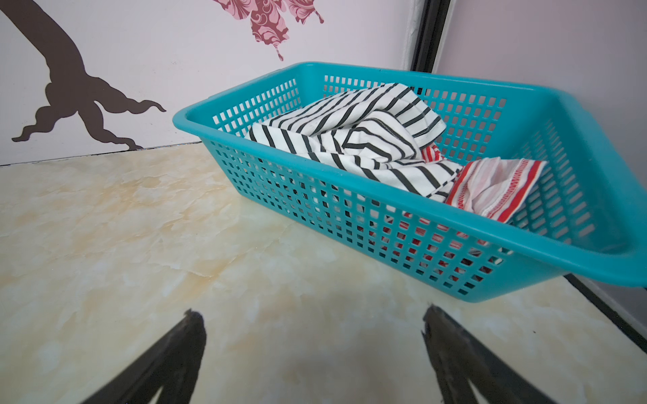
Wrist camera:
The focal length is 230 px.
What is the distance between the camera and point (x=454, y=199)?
About 0.208 m.
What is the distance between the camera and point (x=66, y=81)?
About 0.374 m.
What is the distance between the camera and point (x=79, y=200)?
About 0.307 m.
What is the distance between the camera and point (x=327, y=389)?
About 0.150 m.
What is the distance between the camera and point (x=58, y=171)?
About 0.362 m.
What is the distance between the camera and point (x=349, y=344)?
About 0.168 m.
